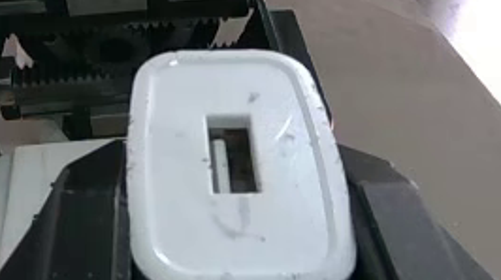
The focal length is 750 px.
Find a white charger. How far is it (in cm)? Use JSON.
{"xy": [240, 202], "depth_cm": 7.6}
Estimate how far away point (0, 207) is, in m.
0.147
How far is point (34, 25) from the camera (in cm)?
17.5
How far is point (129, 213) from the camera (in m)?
0.078
